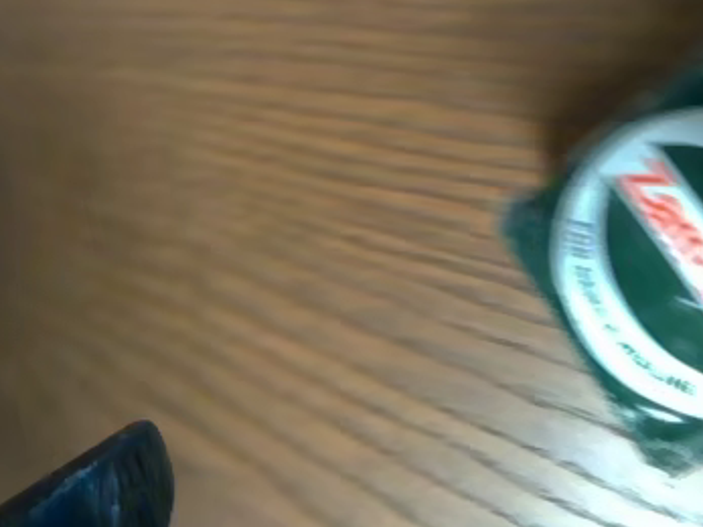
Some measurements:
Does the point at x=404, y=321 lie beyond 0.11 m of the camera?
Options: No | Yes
Yes
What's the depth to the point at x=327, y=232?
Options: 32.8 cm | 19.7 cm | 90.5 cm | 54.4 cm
19.7 cm
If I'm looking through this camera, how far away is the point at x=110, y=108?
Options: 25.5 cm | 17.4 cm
25.5 cm
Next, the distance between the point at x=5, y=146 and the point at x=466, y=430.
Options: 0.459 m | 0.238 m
0.238 m
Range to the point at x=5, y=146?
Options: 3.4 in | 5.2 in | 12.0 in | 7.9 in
12.0 in
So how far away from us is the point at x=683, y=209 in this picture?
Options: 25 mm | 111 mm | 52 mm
111 mm
